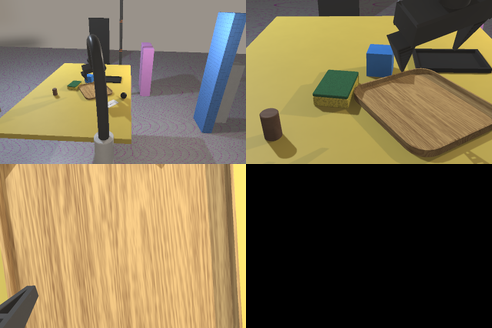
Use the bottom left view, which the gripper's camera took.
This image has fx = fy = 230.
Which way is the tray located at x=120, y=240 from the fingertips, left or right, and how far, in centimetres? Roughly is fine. 2 to the left
